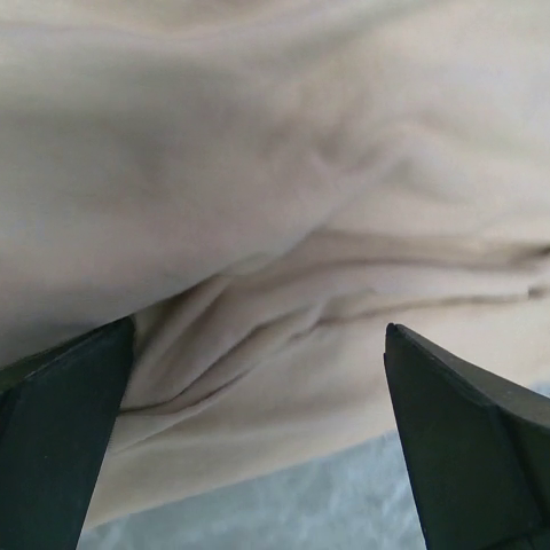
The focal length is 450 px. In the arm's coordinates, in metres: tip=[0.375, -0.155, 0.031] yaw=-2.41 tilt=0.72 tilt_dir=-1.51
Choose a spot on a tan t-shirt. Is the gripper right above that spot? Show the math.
Tan t-shirt: at (308, 172)
Spot straight below the gripper: (222, 301)
Error right in the picture ~ 0.036 m
Error up in the picture ~ 0.048 m
Picture right, in the arm's axes = (cos(yaw), sin(yaw)) = (cos(-2.41), sin(-2.41)) = (-0.744, -0.668)
Picture up, in the arm's axes = (-sin(yaw), cos(yaw)) = (0.668, -0.744)
Move = error right * picture right + error up * picture up = 0.036 * (-0.744, -0.668) + 0.048 * (0.668, -0.744) = (0.005, -0.060) m
Target = tip + move = (0.375, -0.155) + (0.005, -0.060) = (0.380, -0.215) m
Length of the move = sqrt(0.005**2 + (-0.060)**2) = 0.060 m
Lined up (within 0.02 m)? 0.060 >= 0.02, so no
